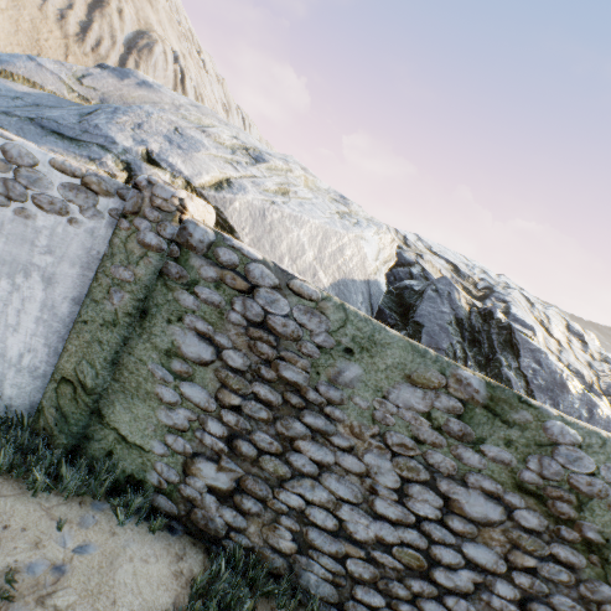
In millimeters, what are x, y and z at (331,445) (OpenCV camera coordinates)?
(264, 1418, 3968)

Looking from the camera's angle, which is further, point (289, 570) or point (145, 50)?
point (145, 50)

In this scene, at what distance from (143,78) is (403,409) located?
11.4 meters

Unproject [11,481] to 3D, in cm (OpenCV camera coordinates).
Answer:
(-285, 171, 381)

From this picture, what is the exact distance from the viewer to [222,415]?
4.11 metres

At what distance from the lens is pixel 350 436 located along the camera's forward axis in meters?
3.94

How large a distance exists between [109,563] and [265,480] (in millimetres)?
1537

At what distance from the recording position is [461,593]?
12.7 feet

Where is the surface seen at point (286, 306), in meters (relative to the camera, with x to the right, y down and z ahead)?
(-0.18, 0.02, 3.98)

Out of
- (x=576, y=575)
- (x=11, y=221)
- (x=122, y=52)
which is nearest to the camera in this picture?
(x=576, y=575)

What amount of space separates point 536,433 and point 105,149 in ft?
20.3

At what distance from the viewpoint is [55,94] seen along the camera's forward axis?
8501 millimetres

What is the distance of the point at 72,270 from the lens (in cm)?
430

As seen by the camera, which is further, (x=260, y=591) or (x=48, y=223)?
(x=48, y=223)

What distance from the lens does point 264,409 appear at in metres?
4.05

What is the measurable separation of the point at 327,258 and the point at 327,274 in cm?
28

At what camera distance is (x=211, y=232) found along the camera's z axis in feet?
13.4

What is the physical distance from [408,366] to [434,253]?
1160cm

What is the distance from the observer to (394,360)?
386cm

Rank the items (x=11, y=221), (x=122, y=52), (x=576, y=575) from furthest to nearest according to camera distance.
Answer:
(x=122, y=52) > (x=11, y=221) > (x=576, y=575)

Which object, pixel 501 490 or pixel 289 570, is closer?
pixel 501 490

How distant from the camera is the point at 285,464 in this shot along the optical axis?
4.04 m

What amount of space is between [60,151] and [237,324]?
3489 mm
